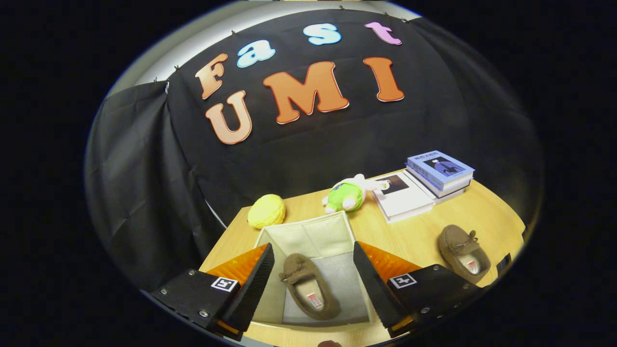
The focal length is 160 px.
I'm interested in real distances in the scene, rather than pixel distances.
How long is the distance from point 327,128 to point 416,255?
2.253ft

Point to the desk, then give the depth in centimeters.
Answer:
(409, 231), 36.3 centimeters

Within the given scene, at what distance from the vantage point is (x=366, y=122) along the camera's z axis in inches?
27.25

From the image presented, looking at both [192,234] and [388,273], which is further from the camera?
[192,234]

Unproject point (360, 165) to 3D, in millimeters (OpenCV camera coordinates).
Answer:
(250, -85, 793)

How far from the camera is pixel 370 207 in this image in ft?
1.74

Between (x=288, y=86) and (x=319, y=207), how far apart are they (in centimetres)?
66.1

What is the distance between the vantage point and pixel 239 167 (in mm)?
850

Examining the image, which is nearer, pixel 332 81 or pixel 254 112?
pixel 332 81

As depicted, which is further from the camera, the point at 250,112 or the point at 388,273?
the point at 250,112

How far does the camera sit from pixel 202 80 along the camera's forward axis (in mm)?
598

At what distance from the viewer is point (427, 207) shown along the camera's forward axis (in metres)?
0.40

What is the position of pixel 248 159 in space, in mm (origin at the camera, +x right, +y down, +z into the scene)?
(-356, -131, 821)

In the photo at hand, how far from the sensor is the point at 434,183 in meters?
0.41

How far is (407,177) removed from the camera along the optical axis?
56.9 centimetres

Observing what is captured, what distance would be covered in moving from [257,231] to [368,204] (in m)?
0.46

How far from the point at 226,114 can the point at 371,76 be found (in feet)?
2.60

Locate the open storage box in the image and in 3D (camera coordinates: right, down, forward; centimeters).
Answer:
[308,231], at (-0.8, 12.7, 32.2)

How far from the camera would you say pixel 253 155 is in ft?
2.66
